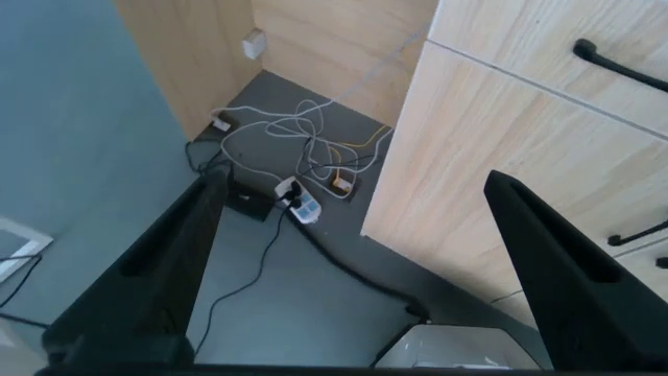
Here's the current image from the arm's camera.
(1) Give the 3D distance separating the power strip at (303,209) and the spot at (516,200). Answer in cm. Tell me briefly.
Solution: roughly 96.8 centimetres
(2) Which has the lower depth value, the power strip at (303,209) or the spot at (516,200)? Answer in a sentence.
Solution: The spot at (516,200) is the nearer one.
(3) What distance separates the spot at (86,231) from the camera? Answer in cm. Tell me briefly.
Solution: Roughly 102.2 centimetres.
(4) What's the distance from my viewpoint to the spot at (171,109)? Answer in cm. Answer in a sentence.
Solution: The camera is 103.6 centimetres from the spot at (171,109).
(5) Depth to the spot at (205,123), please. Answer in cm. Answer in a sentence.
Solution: The depth is 118.3 centimetres.
